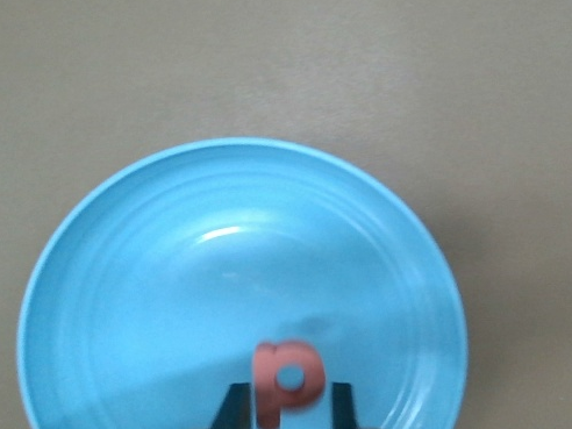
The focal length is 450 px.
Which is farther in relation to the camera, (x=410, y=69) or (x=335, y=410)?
(x=410, y=69)

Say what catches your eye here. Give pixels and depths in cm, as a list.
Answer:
- pinkish-red stem-and-bowl letter (285,379): 14.9 cm

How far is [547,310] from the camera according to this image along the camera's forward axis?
21.8 centimetres

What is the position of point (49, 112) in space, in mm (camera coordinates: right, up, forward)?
(-111, 48, 221)

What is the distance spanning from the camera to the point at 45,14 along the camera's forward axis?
0.219 metres

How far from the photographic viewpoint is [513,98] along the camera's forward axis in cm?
21.2

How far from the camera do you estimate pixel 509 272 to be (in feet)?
0.714

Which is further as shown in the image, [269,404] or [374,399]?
[374,399]

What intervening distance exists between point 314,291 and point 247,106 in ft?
0.307

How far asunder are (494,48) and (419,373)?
6.27 inches

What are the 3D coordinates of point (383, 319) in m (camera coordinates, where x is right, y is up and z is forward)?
(0.047, -0.050, 0.211)

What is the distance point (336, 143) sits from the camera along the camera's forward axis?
0.217 meters

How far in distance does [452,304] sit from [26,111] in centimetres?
21.6

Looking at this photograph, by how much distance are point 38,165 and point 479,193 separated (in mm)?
213

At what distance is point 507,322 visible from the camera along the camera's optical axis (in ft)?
0.719

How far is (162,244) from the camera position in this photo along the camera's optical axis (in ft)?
0.708

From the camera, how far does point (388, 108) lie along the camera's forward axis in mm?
215

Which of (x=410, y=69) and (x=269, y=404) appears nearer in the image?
(x=269, y=404)
